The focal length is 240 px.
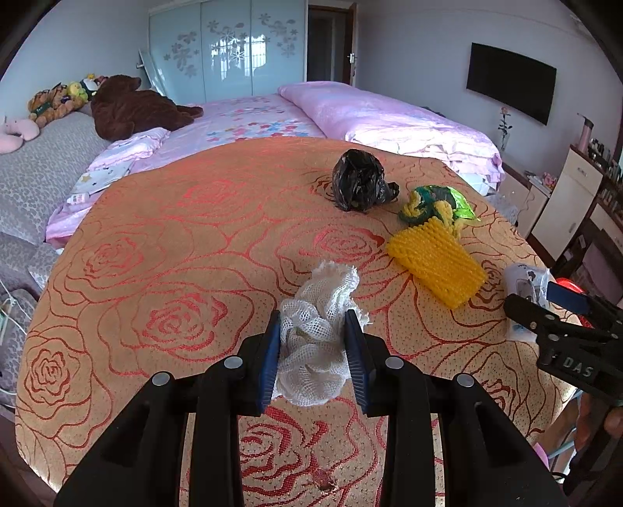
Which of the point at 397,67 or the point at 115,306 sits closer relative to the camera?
the point at 115,306

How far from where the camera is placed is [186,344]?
0.428 ft

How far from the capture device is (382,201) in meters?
0.23

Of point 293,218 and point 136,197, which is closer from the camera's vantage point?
point 293,218

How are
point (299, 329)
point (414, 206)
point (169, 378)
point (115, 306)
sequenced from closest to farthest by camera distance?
point (169, 378) < point (299, 329) < point (115, 306) < point (414, 206)

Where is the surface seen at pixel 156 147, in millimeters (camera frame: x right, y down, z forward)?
(-697, -507, 832)

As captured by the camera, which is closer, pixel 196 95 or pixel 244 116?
pixel 244 116

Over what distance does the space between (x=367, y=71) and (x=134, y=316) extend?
13.874 feet

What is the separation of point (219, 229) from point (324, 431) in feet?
0.60

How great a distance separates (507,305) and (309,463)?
17.0 centimetres

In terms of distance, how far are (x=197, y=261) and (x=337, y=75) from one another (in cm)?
401.7

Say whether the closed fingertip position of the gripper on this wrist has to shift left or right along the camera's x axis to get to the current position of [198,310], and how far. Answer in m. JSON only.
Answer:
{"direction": "left", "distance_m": 0.077}

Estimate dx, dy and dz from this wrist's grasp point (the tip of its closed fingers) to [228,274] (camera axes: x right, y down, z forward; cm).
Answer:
(-6.2, -2.4, 4.1)

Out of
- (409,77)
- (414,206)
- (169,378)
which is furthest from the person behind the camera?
(409,77)

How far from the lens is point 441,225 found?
0.19m

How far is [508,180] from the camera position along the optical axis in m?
1.17

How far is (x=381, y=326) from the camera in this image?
149 millimetres

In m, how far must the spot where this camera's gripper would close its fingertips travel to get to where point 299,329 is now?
0.03

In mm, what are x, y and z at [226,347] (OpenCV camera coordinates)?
(-51, 53, 133)

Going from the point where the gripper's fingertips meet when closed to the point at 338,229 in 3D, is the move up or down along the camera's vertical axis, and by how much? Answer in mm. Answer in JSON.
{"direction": "up", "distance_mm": 63}

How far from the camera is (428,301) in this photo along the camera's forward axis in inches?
6.44

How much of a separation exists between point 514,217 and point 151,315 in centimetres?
146.3

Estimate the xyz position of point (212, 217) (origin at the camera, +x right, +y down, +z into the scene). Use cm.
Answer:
(-9.8, -4.2, 22.1)

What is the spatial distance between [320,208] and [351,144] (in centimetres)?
25.8

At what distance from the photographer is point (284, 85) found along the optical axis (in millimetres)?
1651

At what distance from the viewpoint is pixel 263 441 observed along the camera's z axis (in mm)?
96

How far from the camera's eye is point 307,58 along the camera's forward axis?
2.61 metres
